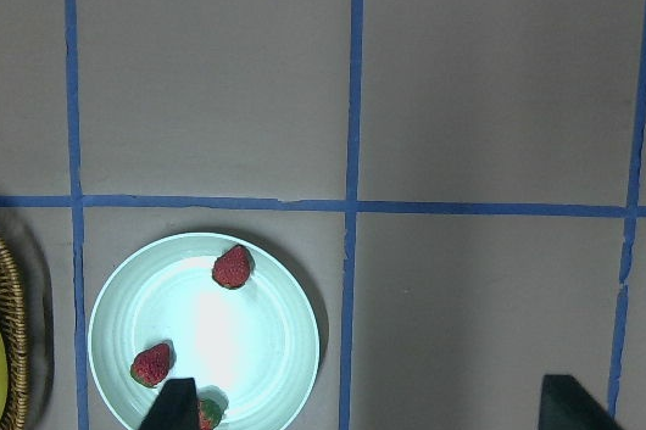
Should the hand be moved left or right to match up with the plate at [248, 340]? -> left
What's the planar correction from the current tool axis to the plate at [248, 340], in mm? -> left 88 millimeters / down 104 millimeters
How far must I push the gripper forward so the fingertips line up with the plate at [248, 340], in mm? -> 324 millimeters
